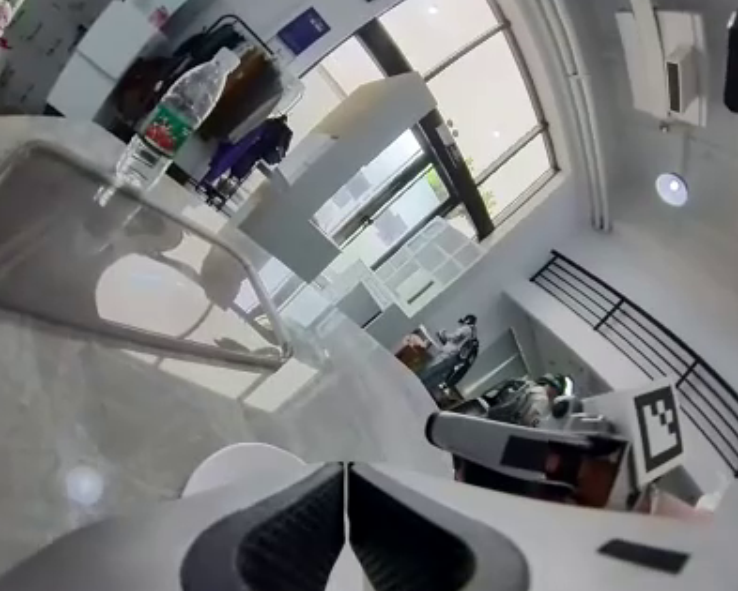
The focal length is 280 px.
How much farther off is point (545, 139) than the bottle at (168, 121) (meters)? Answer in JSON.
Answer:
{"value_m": 3.86}
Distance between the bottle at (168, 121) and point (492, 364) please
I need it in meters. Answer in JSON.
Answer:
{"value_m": 6.94}
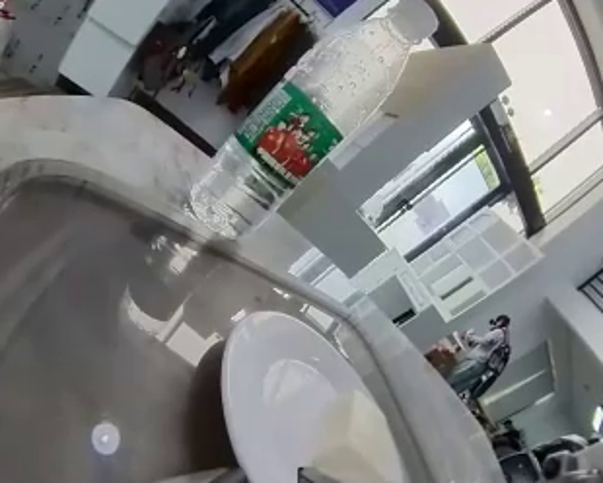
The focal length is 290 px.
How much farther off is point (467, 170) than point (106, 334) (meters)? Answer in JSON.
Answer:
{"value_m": 3.34}
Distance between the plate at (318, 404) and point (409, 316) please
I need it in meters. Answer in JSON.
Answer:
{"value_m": 2.92}
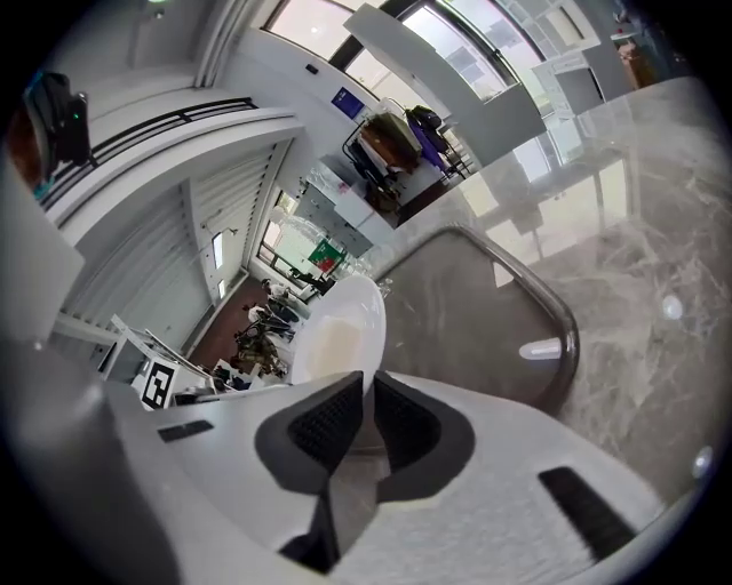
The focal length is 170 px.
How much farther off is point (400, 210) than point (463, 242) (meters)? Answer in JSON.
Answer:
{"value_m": 2.57}
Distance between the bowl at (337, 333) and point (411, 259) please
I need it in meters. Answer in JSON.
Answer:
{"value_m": 0.17}
